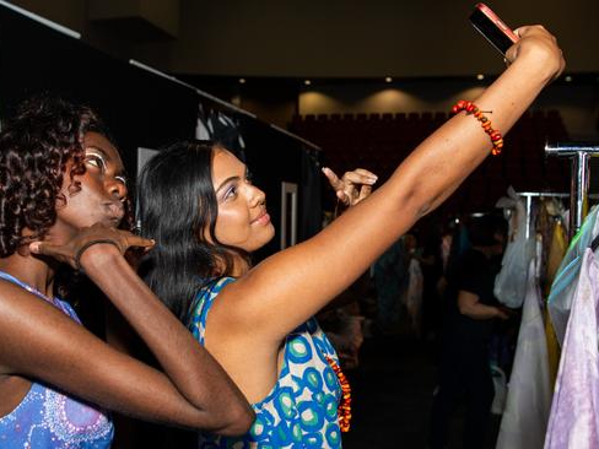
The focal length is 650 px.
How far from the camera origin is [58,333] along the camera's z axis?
2.92 ft

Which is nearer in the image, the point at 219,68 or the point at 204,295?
the point at 204,295

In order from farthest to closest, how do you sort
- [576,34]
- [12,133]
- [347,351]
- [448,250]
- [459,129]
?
[576,34], [448,250], [347,351], [12,133], [459,129]

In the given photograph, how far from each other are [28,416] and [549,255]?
118 inches

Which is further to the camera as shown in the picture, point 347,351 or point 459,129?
point 347,351

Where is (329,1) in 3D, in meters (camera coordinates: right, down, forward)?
(0.59, -4.40, 12.85)

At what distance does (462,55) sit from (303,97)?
143 inches

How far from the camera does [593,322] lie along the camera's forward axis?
133cm

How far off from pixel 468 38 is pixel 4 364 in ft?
41.4

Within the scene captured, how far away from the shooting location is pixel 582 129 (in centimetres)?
1297

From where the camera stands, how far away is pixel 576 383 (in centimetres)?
132

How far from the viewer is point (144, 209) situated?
1.36 metres

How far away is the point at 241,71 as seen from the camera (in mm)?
12954

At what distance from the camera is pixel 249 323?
0.96 m

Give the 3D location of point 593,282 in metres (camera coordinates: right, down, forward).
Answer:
(0.62, 0.12, 1.35)

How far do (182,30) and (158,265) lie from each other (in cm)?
1257

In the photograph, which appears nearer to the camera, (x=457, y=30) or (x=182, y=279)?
(x=182, y=279)

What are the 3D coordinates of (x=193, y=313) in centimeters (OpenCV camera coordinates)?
(-19, 16, 116)

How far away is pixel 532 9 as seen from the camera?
1191 cm

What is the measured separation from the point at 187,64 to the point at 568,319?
12.5 meters

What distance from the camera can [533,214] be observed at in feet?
13.6

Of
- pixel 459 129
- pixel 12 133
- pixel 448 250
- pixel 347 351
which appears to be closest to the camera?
pixel 459 129

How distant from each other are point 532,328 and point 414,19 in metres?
11.1
